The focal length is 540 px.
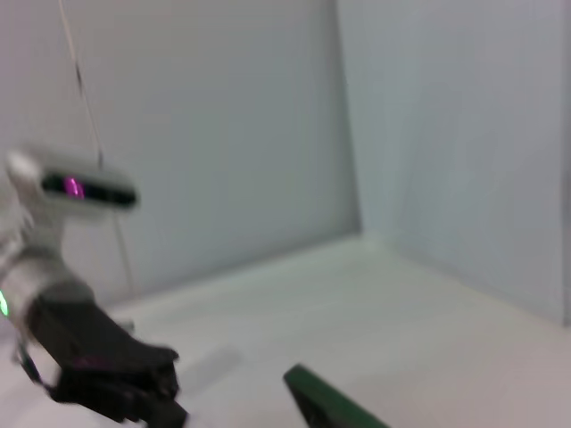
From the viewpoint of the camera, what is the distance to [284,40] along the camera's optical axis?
79.1 centimetres

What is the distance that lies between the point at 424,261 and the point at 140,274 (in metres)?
0.403

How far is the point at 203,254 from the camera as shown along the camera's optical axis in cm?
81.6

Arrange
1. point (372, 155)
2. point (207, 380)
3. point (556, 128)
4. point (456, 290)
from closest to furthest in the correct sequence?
point (556, 128) → point (207, 380) → point (456, 290) → point (372, 155)

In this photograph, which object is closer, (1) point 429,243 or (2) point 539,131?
(2) point 539,131

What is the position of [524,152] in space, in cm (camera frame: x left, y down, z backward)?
(-22.8, -6.2, -53.5)

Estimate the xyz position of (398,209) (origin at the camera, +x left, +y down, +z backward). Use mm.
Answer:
(-155, -9, -785)

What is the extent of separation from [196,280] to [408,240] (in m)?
0.321

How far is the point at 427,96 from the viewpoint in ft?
2.153

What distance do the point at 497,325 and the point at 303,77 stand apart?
44.9cm

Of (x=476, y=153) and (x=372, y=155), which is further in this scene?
(x=372, y=155)

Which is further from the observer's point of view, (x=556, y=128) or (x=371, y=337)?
(x=371, y=337)

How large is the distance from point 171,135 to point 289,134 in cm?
18.3

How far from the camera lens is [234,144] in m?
0.798

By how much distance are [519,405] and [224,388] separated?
0.281 meters

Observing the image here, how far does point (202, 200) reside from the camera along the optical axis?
79.6 cm

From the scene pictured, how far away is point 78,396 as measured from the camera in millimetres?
367

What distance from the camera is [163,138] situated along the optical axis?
2.461 ft

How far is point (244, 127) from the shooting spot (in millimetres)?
798

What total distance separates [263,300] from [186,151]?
0.780ft

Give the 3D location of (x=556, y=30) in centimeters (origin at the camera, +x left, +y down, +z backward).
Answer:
(-22.7, -15.9, -46.8)

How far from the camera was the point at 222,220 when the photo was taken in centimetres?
81.8

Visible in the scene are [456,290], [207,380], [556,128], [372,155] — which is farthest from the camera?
[372,155]
